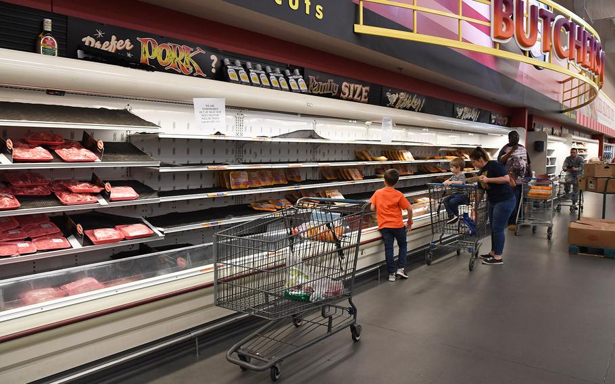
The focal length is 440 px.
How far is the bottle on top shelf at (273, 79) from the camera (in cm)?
541.8
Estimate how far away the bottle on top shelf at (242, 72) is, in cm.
498.0
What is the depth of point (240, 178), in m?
5.062
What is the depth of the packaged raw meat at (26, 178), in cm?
340.4
